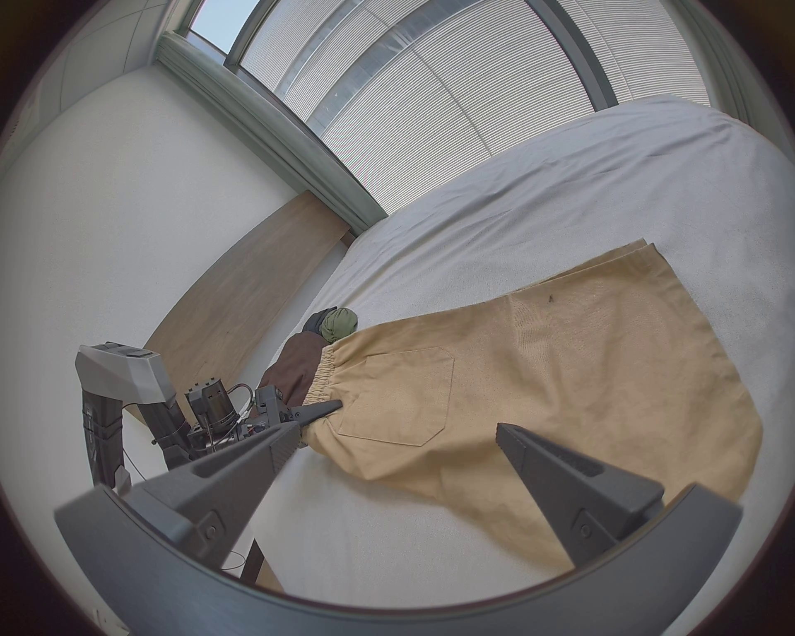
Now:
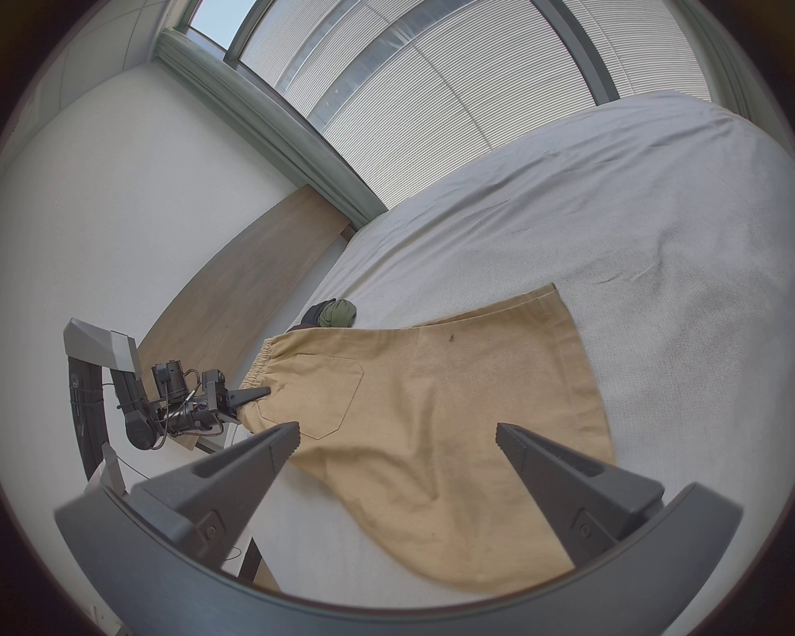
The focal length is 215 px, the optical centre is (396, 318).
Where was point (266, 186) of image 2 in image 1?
[266, 191]
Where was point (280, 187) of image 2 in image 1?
[280, 193]
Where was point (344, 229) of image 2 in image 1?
[344, 235]
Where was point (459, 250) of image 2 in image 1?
[459, 261]
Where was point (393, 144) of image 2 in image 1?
[392, 150]
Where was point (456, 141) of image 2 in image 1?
[456, 147]
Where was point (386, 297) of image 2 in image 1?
[387, 306]
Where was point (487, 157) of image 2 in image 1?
[486, 164]
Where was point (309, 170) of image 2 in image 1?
[309, 176]
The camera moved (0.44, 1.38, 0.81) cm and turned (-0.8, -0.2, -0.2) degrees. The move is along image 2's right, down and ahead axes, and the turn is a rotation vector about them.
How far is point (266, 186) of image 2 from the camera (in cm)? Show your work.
Same point in image 1: (266, 191)
Lens distortion: too large to triangulate
Estimated depth ~ 105.8 cm
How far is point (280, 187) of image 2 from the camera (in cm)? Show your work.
Same point in image 1: (280, 193)
Lens distortion: too large to triangulate
Estimated depth ~ 112.7 cm
